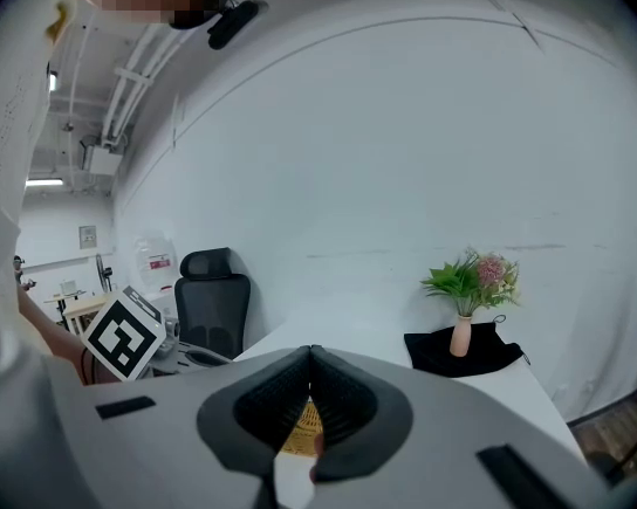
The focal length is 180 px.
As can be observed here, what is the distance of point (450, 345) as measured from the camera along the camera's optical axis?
1.419 feet

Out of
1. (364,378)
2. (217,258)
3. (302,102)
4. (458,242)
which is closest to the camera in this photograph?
(364,378)

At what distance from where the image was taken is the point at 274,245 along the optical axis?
766 millimetres

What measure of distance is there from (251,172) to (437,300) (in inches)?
37.32

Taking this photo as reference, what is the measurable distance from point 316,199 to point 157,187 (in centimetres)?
170.6

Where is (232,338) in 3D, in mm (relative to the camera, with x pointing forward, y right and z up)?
(779, -430, -423)

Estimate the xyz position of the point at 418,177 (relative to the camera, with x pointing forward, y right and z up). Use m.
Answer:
(0.516, 0.330, 0.256)

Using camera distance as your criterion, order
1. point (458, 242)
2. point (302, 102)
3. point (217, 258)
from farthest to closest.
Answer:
1. point (217, 258)
2. point (302, 102)
3. point (458, 242)

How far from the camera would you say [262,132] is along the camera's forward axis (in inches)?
28.96

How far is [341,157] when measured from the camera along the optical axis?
61.0cm

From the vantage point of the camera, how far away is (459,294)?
39.6cm

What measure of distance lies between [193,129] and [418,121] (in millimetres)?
1423

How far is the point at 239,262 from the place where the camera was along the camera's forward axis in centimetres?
86.8

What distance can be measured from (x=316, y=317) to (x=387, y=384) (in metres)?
0.687

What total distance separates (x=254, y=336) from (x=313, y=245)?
621 millimetres

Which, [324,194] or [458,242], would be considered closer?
[458,242]

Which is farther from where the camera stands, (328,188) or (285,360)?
(328,188)

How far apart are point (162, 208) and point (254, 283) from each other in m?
1.281

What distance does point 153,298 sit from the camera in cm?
98.0

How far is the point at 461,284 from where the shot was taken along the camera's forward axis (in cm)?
39.6

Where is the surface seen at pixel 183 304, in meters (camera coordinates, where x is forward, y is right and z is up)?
(0.848, -0.782, -0.289)

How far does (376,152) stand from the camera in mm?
560
